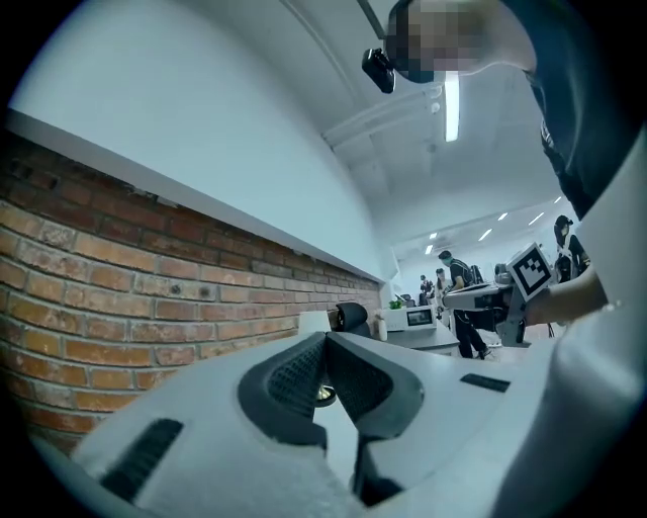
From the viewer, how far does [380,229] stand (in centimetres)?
273.7

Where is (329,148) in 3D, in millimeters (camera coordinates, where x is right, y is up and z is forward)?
(59, 1228, 1461)

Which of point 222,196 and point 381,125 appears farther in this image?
point 381,125

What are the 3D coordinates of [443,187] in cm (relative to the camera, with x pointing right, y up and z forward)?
(218.9, 133.0, 223.4)

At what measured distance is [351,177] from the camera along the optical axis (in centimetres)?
204.5

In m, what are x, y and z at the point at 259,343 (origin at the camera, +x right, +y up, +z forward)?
(-0.235, -0.305, 0.497)

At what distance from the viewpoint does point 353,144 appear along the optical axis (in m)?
1.717

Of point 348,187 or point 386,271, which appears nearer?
point 348,187

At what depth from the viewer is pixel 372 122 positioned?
4.194ft

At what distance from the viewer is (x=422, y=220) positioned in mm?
2397

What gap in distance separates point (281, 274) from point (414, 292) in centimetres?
458.4

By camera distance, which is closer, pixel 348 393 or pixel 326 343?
pixel 348 393

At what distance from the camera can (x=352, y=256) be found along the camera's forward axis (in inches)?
46.91

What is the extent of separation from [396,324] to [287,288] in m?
1.468

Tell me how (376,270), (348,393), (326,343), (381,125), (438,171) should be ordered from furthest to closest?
(438,171)
(376,270)
(381,125)
(326,343)
(348,393)

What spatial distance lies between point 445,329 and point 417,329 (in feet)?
1.044

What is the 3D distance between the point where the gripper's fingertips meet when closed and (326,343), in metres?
0.012

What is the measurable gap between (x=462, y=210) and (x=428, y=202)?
2.074 feet

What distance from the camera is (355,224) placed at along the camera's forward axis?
5.006 feet

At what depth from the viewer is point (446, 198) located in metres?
2.205

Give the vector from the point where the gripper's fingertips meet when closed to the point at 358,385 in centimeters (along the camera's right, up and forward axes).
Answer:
(1.2, -1.9, -3.7)

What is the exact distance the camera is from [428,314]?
144.8 centimetres

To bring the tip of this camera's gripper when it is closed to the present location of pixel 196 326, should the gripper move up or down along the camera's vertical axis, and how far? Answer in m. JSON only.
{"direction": "down", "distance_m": 0.133}

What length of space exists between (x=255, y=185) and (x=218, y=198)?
0.164 meters

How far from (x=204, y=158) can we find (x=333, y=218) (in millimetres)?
817

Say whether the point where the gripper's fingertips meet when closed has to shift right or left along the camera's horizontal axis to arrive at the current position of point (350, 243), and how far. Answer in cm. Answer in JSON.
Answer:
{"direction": "right", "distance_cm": 20.9}

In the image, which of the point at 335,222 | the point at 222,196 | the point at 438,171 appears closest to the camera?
the point at 222,196
